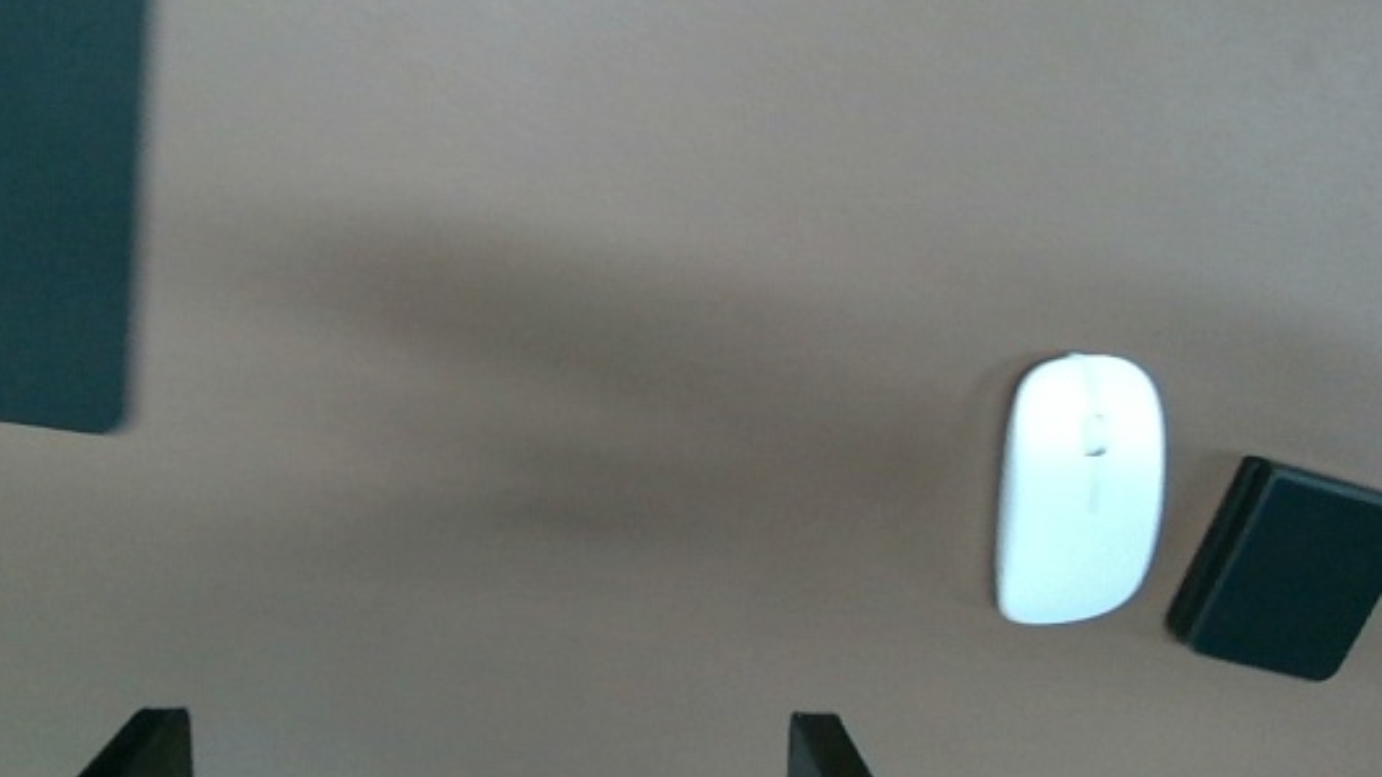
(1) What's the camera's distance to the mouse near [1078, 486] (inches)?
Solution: 14.8
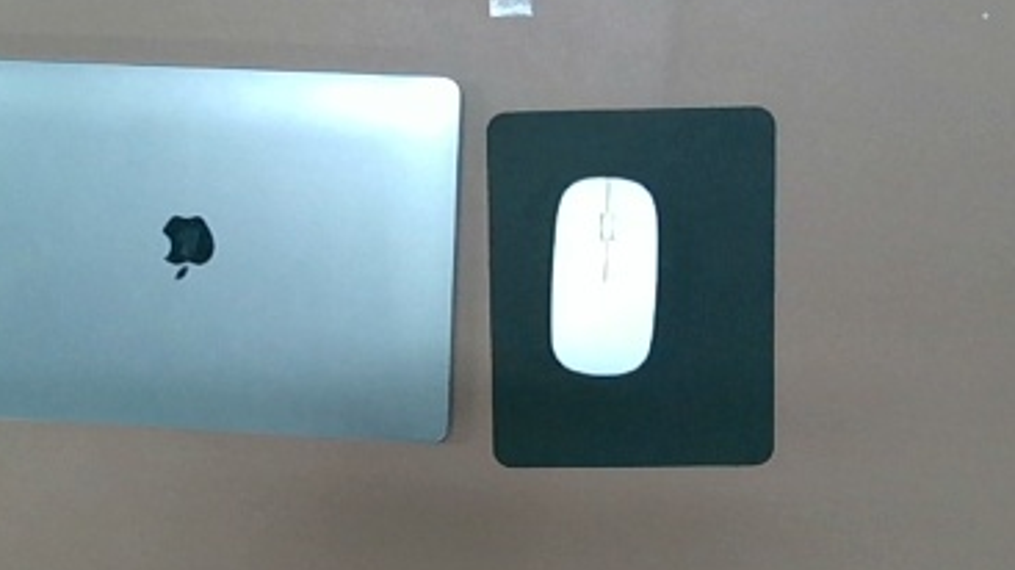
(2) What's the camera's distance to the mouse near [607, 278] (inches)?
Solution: 24.4
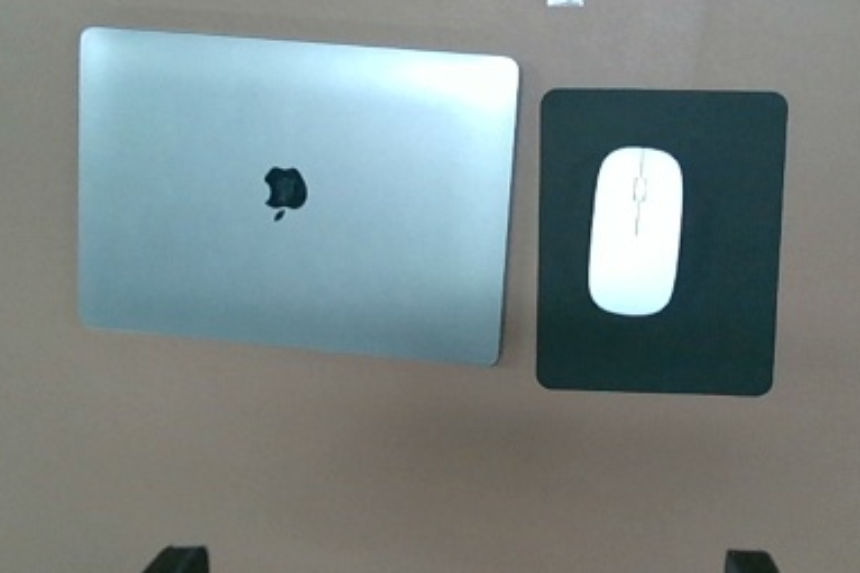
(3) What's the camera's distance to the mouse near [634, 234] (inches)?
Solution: 23.3
